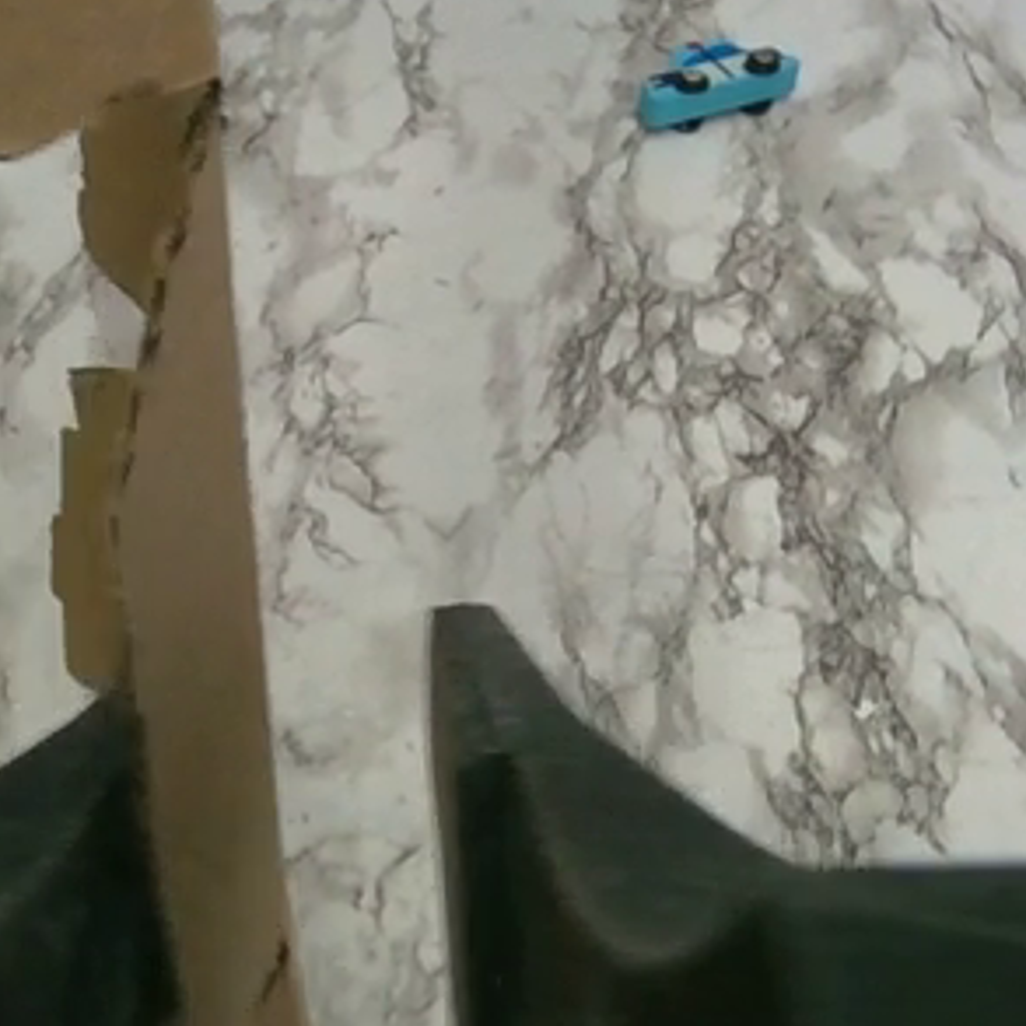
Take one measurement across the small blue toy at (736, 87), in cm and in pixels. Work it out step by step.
True span ≈ 7.5 cm
Opposite edges: (642, 87), (793, 87)
Span in the image = 793 − 642 = 151 px
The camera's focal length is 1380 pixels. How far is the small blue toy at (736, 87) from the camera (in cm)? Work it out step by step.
Distance = focal length × true span / span in the image = 1380 × 7.5 / 151 = 68.5 cm
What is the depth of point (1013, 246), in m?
0.615
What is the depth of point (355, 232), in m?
0.602
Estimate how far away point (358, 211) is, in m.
0.609
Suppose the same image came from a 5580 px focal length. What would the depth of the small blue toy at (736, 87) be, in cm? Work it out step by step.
Distance = focal length × true span / span in the image = 5580 × 7.5 / 151 = 277.2 cm
